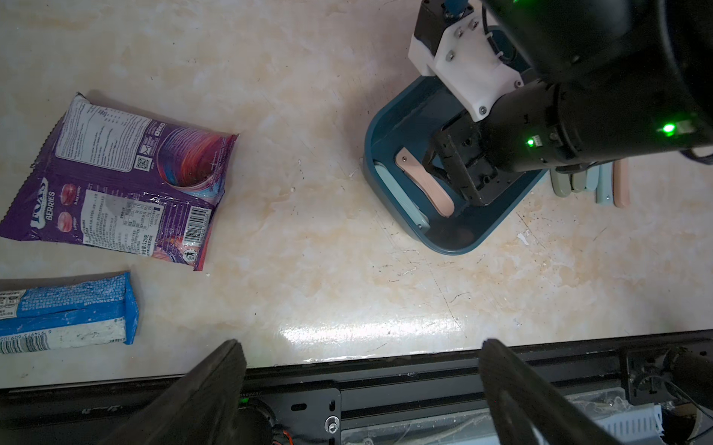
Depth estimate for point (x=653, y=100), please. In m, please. It's 0.106 meters away.
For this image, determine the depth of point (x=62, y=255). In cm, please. Maybe 24.3 centimeters.
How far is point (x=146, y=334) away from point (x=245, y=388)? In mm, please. It comes to 110 millimeters.
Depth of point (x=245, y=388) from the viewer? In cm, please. Somewhere near 26.6 centimeters.
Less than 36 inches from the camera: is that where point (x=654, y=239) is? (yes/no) Yes
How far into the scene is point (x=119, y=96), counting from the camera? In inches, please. Depth: 10.1 inches.
